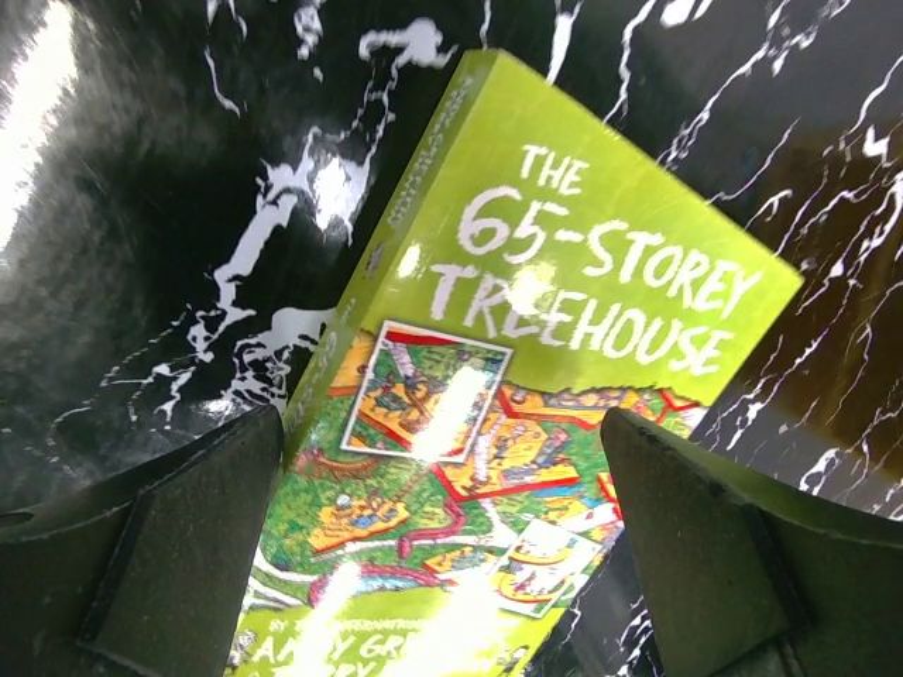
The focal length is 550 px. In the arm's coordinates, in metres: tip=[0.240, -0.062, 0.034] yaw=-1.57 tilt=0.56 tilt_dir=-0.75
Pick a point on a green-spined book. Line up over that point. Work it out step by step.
Green-spined book: at (543, 282)
Spot straight below the gripper: (442, 408)
Error right in the image ≈ 0.028 m
Error up in the image ≈ 0.033 m
Image right, in the arm's axes = (cos(yaw), sin(yaw)) = (cos(-1.57), sin(-1.57)) = (0.001, -1.000)
Image up, in the arm's axes = (-sin(yaw), cos(yaw)) = (1.000, 0.001)
Move = error right × image right + error up × image up = 0.028 × (0.001, -1.000) + 0.033 × (1.000, 0.001) = (0.033, -0.028) m
Target = tip + move = (0.240, -0.062) + (0.033, -0.028) = (0.273, -0.090) m
Length of the move = √(0.033² + (-0.028)²) = 0.043 m
Lined up before moving (within 0.02 m)? 0.043 ≥ 0.02, so no
